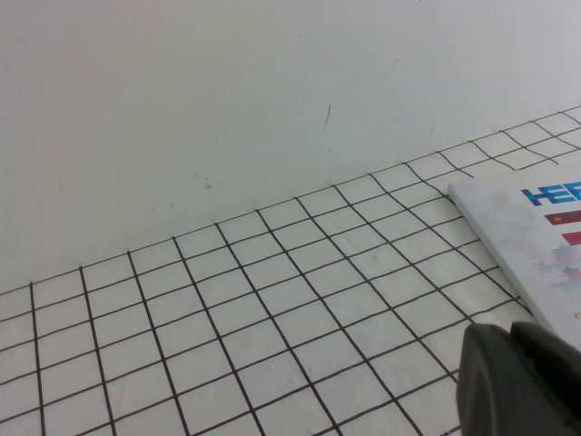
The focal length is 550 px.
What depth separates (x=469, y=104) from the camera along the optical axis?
2.317ft

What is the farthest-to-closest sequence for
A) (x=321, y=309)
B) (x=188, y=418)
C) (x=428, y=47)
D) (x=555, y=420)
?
(x=428, y=47), (x=321, y=309), (x=188, y=418), (x=555, y=420)

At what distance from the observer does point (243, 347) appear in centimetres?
50.3

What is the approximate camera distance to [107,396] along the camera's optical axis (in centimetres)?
47.2

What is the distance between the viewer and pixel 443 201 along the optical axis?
668mm

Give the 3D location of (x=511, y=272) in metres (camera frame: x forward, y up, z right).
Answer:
(0.547, -0.047, 0.222)

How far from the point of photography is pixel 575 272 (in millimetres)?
538

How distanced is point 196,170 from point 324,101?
16.5cm

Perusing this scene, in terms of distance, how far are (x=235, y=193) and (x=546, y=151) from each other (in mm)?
422

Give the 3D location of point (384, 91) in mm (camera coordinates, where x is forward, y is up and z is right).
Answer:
(646, 158, 114)

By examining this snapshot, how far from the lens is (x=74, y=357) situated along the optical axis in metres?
0.512

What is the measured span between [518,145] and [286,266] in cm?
38.6

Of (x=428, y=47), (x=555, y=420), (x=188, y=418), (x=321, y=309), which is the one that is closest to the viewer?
(x=555, y=420)

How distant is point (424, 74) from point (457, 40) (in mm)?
52

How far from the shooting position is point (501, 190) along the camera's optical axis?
2.202 ft

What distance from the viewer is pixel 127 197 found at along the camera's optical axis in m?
0.599

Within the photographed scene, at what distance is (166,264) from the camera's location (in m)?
0.615

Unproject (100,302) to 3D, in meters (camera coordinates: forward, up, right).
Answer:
(0.575, -0.080, -0.195)

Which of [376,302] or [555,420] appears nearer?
[555,420]

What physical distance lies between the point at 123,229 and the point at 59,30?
0.732 feet

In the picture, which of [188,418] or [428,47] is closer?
[188,418]

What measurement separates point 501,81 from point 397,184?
0.608 feet

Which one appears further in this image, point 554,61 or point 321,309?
point 554,61
